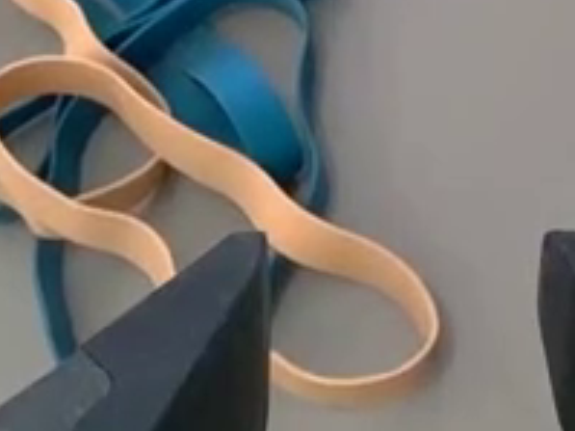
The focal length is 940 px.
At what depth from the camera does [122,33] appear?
304 mm

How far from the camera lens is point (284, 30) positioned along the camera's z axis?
0.30m

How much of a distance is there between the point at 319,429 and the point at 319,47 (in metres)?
0.12

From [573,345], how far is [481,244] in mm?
172

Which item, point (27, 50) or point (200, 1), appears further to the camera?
point (27, 50)

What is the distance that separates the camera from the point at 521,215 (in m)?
0.26

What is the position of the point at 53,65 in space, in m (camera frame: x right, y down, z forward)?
(-0.073, -0.047, 0.291)

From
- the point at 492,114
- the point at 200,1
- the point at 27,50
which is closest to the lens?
the point at 492,114

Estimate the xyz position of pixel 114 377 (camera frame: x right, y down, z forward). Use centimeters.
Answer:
(-1.3, 1.2, 7.2)

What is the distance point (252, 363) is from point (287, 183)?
0.619 ft

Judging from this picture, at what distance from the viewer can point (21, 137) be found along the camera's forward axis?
0.31 m

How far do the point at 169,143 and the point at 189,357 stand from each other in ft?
0.69

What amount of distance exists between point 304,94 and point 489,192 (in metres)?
0.06

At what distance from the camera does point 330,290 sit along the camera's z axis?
271mm

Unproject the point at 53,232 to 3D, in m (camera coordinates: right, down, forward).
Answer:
(-0.070, 0.005, 0.284)

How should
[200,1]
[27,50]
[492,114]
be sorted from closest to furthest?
[492,114]
[200,1]
[27,50]

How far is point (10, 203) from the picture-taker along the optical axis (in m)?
0.29

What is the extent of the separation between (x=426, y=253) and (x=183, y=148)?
77mm

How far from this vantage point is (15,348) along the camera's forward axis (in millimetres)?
293

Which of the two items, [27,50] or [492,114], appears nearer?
[492,114]

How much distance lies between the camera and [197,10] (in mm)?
307

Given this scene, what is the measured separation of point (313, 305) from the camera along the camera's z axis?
0.27m
